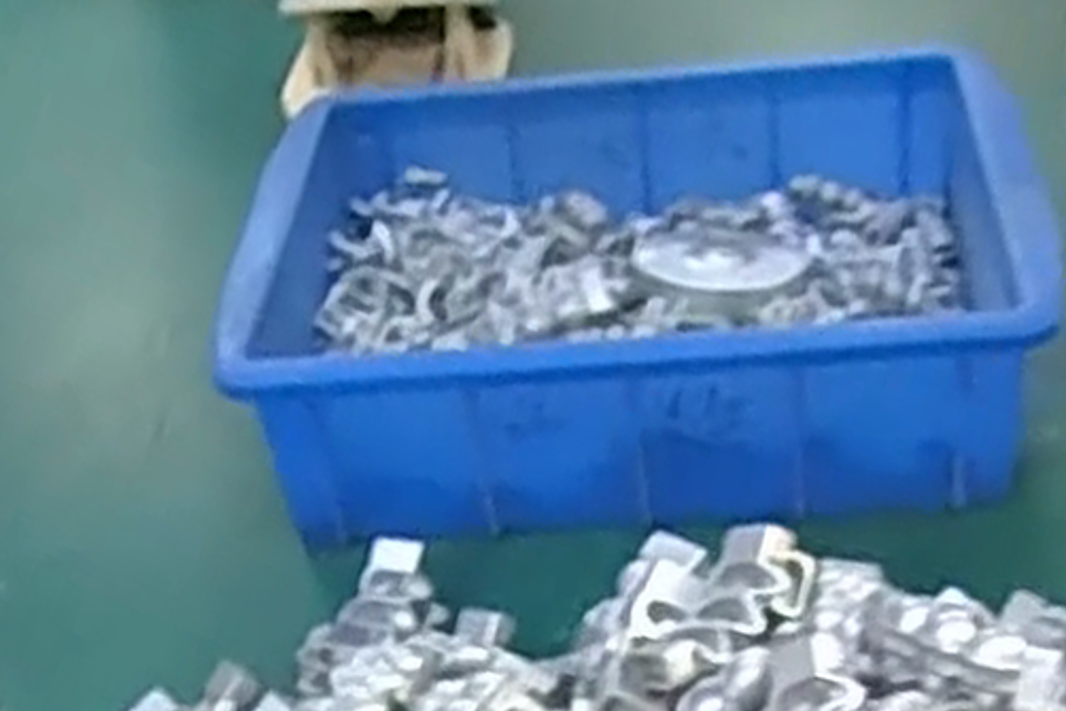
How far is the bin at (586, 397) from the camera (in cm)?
55.9
